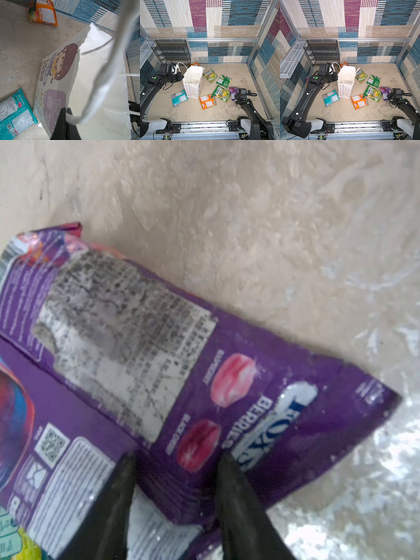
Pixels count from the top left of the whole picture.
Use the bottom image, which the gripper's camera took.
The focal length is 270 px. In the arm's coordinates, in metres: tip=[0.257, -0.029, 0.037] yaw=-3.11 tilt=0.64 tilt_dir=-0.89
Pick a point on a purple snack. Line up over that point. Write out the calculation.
Purple snack: pixel (129, 338)
Spot straight below the gripper: (173, 471)
Gap right in the image ≈ -0.012 m
Gap up in the image ≈ 0.043 m
Image right, in the arm's axes = (cos(yaw), sin(yaw)) = (cos(-3.11), sin(-3.11)) = (-1.000, -0.032)
Image up, in the arm's axes = (-sin(yaw), cos(yaw)) = (0.032, -1.000)
Move = gap right · image right + gap up · image up = -0.012 · (-1.000, -0.032) + 0.043 · (0.032, -1.000) = (0.013, -0.043) m
Goal = tip + move = (0.257, -0.029) + (0.013, -0.043) = (0.270, -0.072) m
Length of the move = √(0.013² + (-0.043)²) = 0.045 m
Lined up before moving (within 0.02 m)? 0.045 ≥ 0.02, so no
